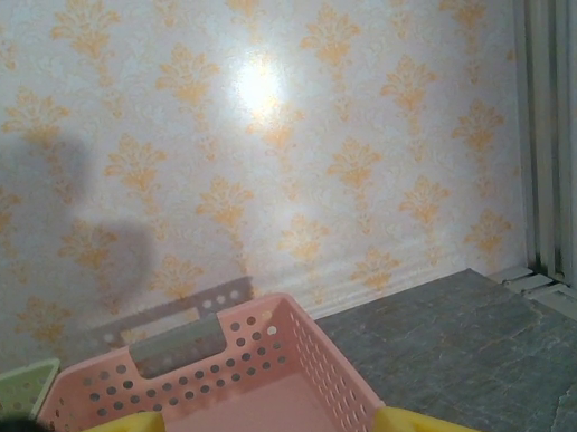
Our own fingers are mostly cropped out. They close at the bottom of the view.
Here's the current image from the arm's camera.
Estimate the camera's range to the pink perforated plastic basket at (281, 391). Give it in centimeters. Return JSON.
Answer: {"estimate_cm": 38.9}
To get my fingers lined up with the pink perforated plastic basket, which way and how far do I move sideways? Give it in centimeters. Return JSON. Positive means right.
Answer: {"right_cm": 1.4}
